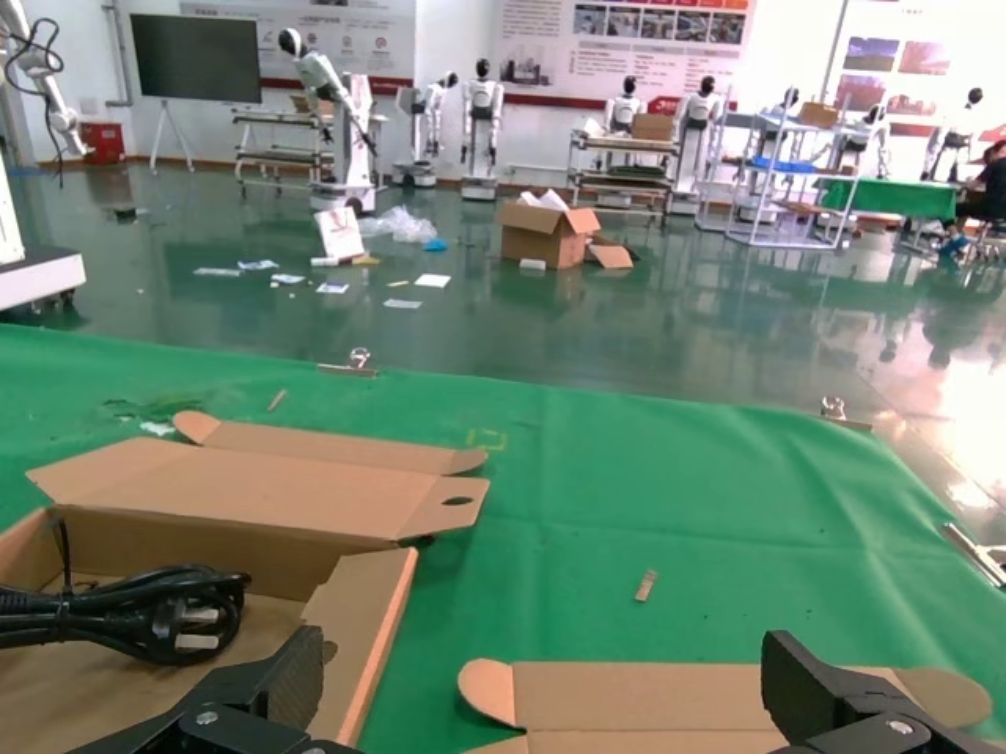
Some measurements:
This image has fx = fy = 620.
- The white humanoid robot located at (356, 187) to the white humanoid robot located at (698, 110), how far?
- Approximately 115.0 in.
